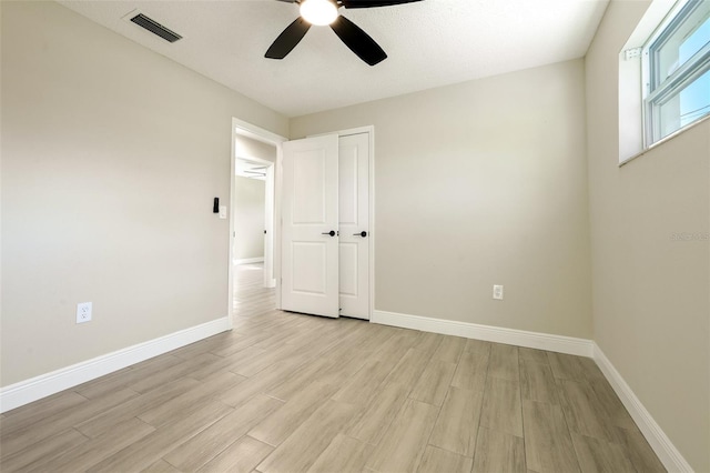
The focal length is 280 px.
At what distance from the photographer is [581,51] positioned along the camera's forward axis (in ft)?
7.43

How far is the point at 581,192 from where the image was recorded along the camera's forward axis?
2334 mm

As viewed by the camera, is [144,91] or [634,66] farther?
[144,91]

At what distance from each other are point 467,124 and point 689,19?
4.94 ft

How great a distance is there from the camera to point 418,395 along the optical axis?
1.74m

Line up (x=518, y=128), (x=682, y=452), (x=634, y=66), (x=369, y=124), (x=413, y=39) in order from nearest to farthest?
(x=682, y=452) < (x=634, y=66) < (x=413, y=39) < (x=518, y=128) < (x=369, y=124)

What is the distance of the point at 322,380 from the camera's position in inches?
74.9

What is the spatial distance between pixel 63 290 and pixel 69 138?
0.99 m

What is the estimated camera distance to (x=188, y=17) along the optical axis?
75.9 inches

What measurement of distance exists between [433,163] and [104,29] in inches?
111

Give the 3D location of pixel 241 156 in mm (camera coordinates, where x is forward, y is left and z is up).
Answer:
(4480, 1815, 1284)

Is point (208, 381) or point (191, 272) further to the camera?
point (191, 272)

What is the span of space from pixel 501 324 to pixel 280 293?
2.52 metres

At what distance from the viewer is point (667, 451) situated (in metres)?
1.17

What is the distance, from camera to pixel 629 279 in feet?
5.19

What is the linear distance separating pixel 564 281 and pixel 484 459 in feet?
5.79

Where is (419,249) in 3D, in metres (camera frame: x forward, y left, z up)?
(2.95, -0.68, -0.13)

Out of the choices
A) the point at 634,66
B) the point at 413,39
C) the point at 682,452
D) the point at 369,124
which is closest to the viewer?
the point at 682,452

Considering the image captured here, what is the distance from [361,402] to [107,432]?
130 cm

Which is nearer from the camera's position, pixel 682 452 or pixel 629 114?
pixel 682 452

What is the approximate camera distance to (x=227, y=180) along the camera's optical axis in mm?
2865

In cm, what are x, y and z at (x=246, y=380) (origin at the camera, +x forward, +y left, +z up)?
(190, 73, -97)

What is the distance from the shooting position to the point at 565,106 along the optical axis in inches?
94.0
